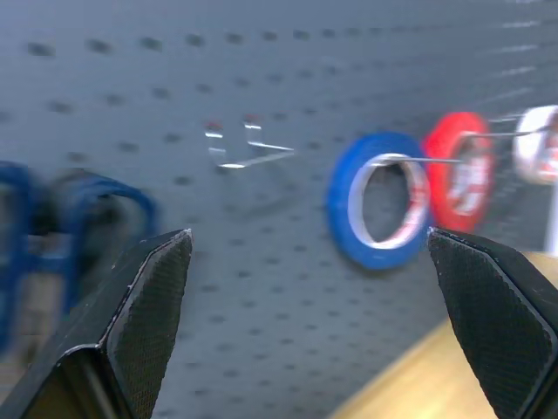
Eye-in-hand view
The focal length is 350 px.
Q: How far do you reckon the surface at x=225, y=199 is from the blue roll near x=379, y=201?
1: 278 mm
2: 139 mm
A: 2
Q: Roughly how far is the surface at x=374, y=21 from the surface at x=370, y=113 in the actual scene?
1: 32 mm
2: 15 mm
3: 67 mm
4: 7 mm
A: 3
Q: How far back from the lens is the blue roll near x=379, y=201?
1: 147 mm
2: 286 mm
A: 2
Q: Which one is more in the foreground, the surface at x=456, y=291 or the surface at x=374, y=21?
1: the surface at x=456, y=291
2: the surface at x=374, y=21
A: 1
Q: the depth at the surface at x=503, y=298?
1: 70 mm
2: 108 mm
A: 1
